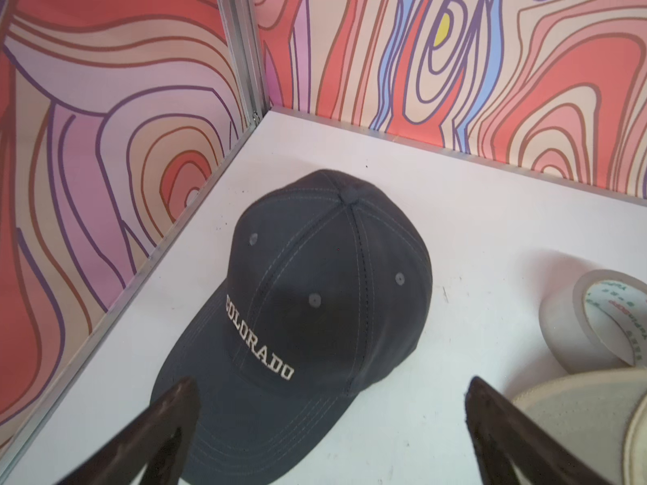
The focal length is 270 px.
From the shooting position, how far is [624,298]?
26.0 cm

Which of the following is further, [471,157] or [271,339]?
[471,157]

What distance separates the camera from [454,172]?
0.382 metres

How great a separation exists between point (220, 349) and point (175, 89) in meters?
0.271

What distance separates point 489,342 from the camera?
10.51 inches

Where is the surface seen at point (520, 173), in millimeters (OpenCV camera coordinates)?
(295, -96, 400)

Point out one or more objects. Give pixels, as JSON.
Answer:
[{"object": "tape roll", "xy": [593, 324]}]

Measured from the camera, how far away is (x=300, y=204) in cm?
19.0

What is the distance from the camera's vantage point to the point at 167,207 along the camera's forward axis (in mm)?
349

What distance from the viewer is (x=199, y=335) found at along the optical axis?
0.807 feet

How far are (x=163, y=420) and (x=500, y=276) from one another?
1.091ft

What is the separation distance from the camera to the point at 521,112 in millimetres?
358

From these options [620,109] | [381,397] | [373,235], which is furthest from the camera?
[620,109]

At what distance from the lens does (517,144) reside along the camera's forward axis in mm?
390

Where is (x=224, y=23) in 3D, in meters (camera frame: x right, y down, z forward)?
(-0.127, -0.263, 0.345)

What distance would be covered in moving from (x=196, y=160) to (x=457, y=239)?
1.159ft

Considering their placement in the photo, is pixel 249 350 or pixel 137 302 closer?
pixel 249 350

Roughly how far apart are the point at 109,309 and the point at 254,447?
0.230 meters
